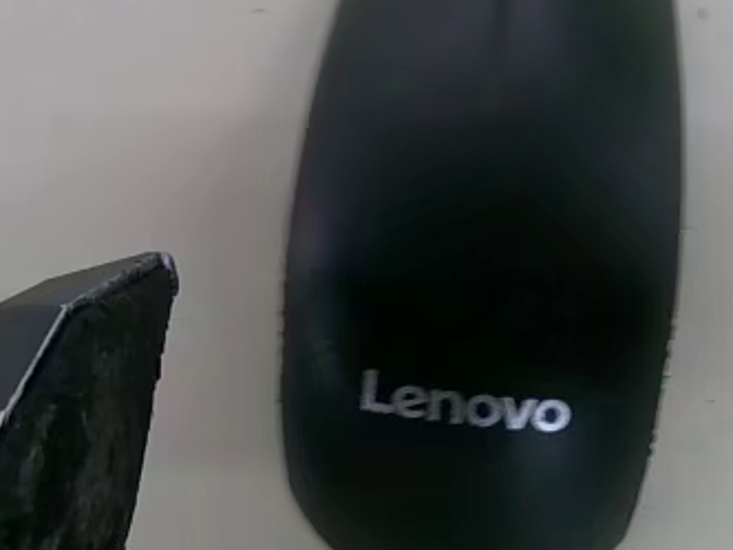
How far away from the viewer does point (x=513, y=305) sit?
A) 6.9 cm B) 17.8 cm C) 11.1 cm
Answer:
C
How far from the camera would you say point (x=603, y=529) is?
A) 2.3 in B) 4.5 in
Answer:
B
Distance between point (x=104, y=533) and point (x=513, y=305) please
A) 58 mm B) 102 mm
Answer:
A
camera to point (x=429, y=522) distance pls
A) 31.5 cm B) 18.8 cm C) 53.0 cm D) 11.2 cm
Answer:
D
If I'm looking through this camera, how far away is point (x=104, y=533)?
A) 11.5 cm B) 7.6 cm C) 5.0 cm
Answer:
B
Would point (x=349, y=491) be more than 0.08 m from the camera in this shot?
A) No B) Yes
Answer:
B
